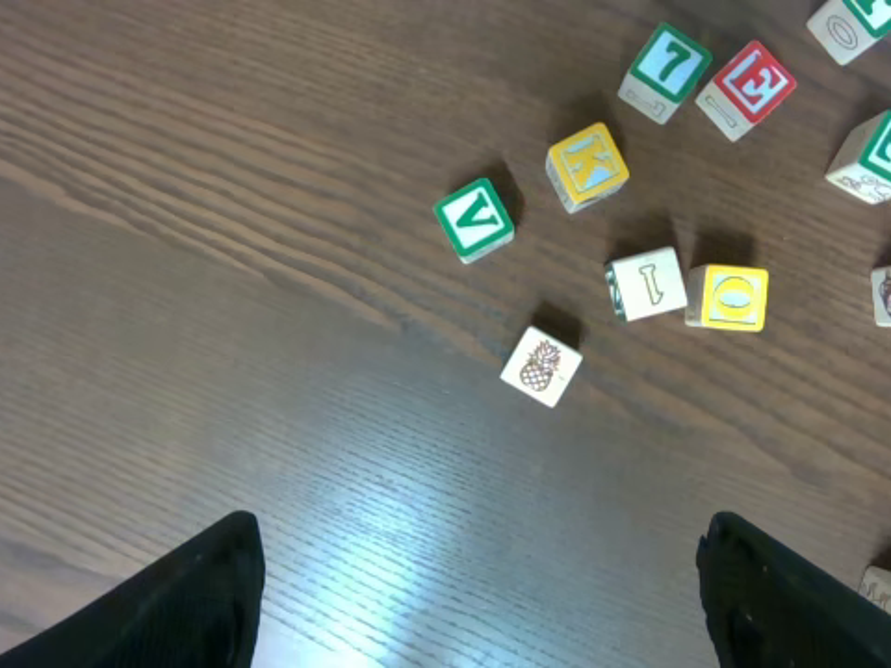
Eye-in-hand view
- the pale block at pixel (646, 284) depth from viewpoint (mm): 288
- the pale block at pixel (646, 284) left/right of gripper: right
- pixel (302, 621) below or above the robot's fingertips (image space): below
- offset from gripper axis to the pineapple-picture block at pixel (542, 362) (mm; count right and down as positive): +33, +68
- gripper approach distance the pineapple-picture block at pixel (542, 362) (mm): 185
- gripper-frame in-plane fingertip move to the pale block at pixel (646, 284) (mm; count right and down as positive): +82, +34
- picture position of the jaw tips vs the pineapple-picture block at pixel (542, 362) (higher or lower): lower
